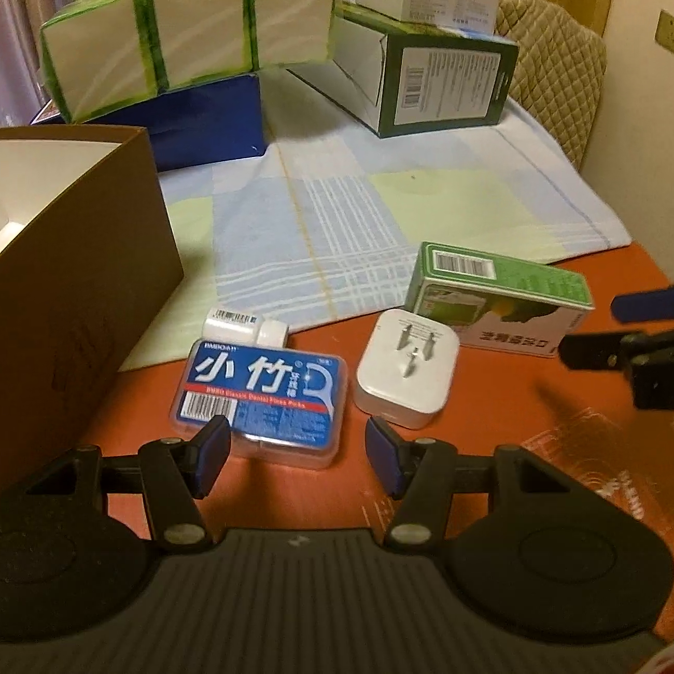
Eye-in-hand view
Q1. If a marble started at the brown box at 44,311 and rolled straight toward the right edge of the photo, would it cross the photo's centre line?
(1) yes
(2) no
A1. 1

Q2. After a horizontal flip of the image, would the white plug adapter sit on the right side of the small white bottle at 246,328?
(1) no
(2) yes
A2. 1

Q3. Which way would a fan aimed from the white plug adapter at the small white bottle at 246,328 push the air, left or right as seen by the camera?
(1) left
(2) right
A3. 1

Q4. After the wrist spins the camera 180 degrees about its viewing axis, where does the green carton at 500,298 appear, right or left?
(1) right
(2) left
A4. 2

